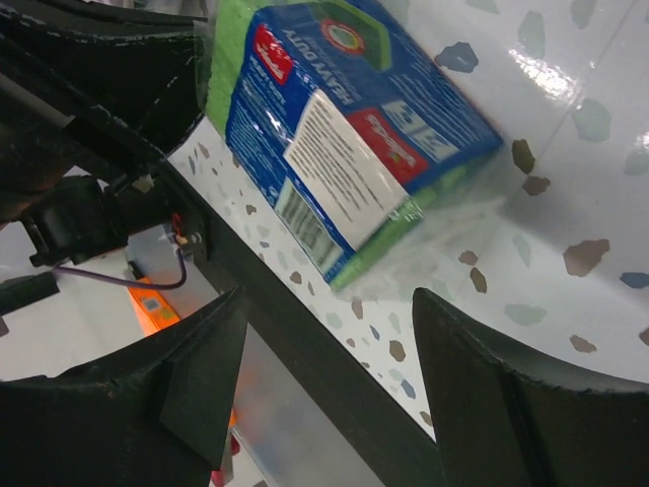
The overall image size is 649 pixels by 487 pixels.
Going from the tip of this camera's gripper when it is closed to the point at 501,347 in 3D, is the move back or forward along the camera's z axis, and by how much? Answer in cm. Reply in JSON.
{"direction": "back", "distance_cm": 6.1}

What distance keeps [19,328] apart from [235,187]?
2.637 meters

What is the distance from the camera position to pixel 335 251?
0.164 meters

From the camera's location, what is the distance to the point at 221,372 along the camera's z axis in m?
0.115

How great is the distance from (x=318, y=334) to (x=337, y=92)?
0.247m

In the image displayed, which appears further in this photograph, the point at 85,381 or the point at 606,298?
the point at 606,298

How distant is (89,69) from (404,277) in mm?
188

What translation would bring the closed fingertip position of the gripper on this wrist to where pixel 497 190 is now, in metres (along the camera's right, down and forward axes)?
(0.072, -0.043, 0.022)

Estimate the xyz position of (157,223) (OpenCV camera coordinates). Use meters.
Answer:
(-0.209, -0.031, 0.475)

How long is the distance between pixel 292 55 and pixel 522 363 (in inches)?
4.78

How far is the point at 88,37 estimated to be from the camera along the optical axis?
0.160m

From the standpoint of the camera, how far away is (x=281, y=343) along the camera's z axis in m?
0.412

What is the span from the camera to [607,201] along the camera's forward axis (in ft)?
0.462

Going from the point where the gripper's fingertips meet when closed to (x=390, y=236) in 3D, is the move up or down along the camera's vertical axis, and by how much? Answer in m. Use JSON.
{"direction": "up", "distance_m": 0.022}

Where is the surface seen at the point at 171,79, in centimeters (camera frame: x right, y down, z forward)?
(-7.9, -8.4, 19.5)

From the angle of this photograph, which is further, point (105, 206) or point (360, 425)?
point (105, 206)

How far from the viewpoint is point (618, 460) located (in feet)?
0.157

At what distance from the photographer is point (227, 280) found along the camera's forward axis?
458 mm

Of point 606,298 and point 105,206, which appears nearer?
point 606,298

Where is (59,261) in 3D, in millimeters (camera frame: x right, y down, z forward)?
(-270, 11, 390)

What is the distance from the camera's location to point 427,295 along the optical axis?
0.434ft

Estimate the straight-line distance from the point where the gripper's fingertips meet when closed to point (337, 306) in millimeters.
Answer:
164

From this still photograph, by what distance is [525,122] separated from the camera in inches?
5.93

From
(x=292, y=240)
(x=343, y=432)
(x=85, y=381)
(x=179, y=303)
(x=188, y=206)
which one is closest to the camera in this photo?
(x=85, y=381)

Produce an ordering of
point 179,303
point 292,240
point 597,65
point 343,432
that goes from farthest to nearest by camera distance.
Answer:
point 179,303 > point 343,432 > point 292,240 > point 597,65

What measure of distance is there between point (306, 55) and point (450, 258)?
0.394ft

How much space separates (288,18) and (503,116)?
9.0 centimetres
